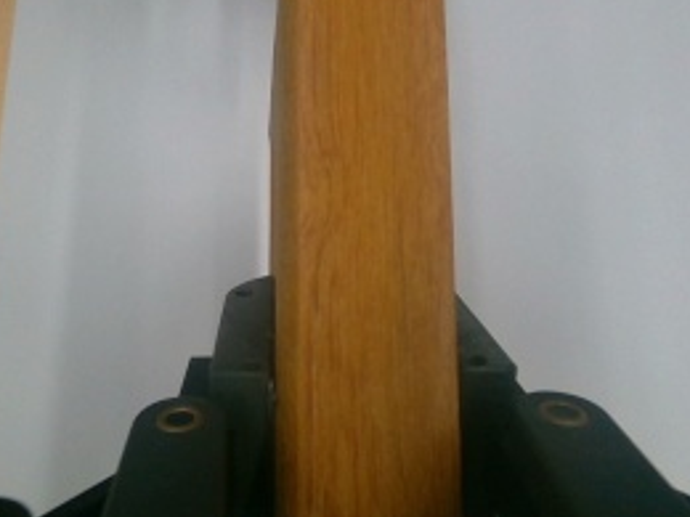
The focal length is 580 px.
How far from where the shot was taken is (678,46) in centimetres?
29.6

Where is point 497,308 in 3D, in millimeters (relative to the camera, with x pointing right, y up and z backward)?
(65, -22, -257)

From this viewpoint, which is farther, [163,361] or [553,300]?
[553,300]

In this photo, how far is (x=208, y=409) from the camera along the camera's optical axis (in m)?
0.07

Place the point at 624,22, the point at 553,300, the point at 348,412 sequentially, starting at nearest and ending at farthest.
1. the point at 348,412
2. the point at 553,300
3. the point at 624,22

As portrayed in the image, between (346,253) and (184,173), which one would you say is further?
(184,173)

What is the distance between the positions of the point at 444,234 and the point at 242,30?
0.22 m

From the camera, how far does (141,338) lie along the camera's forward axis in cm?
23.2

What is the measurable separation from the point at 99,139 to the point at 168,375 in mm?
108

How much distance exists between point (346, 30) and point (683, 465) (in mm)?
254

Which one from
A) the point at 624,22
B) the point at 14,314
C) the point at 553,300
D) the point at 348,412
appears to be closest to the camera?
the point at 348,412

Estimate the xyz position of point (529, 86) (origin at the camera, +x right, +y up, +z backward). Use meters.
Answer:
(0.085, 0.080, -0.281)

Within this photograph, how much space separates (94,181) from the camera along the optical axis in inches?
9.52

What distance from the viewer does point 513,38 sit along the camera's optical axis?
0.933ft

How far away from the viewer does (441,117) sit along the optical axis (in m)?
0.08

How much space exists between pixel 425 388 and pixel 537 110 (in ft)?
0.77

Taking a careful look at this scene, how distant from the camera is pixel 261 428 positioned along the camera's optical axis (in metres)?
0.08

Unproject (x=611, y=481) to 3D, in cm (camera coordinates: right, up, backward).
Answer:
(2.7, -2.3, -6.1)

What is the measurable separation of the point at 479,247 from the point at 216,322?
0.12m

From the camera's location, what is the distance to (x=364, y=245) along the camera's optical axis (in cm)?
7.6

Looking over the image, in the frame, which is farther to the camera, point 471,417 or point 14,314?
point 14,314

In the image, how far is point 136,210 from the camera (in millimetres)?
242

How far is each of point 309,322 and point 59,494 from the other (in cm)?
19.9
